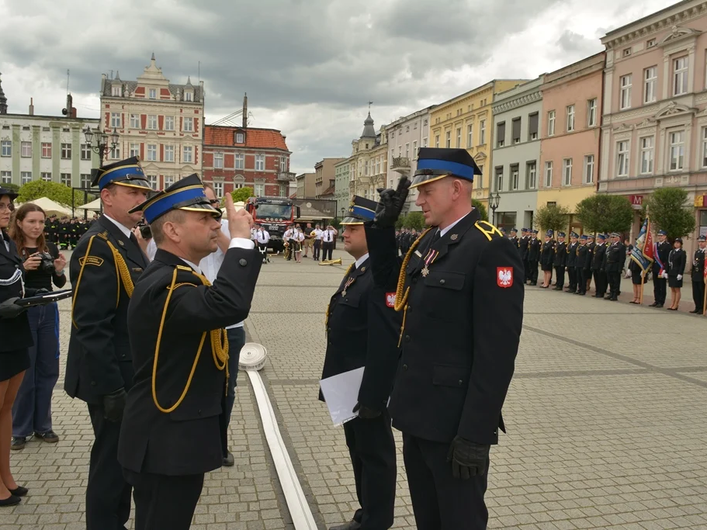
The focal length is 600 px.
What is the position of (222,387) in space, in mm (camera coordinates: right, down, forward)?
(-589, 551, 2712)

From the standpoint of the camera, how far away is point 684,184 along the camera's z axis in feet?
94.7

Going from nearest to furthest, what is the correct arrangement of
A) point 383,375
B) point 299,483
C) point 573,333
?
point 383,375 → point 299,483 → point 573,333

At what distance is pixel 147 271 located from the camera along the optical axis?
2.67 metres

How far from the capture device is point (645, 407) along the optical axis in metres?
6.85

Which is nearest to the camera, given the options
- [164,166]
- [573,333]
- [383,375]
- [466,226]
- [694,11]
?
[466,226]

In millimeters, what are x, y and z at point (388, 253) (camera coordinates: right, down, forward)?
(207, -69, 3565)

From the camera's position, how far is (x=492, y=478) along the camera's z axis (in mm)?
4756

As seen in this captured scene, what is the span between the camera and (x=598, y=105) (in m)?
34.9

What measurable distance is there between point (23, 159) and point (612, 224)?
2709 inches

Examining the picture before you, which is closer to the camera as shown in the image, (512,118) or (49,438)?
(49,438)

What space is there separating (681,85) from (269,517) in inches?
1272

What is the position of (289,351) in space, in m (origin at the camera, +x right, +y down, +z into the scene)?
(-0.99, 1.34, 9.31)

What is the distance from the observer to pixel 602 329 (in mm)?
12620

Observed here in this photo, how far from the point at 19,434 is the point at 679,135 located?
31998 mm

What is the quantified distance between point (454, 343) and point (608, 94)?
117 feet

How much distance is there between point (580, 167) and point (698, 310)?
22.0 metres

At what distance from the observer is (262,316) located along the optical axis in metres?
12.7

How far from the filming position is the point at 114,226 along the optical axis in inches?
141

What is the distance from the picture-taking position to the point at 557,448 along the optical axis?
5.50 metres

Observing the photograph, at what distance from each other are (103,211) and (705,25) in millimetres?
31998

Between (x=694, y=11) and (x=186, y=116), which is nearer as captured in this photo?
(x=694, y=11)

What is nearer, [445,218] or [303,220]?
[445,218]
